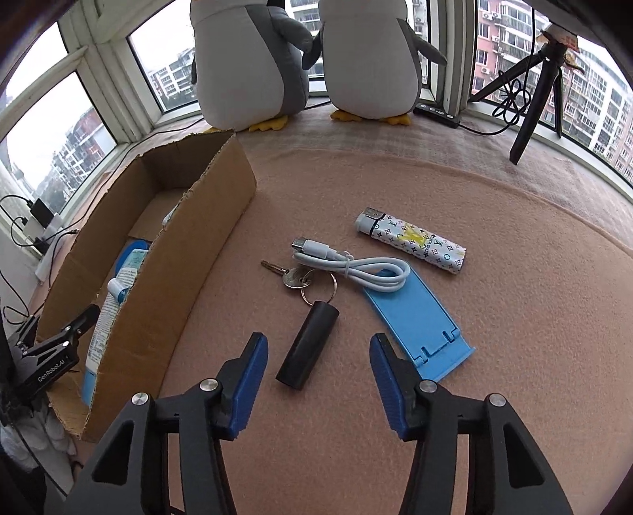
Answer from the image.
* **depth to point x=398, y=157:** 22 centimetres.
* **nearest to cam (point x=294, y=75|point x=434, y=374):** Point x=434, y=374.
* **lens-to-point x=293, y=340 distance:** 15 centimetres.
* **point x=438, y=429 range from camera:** 5 centimetres.
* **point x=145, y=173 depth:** 23 centimetres.
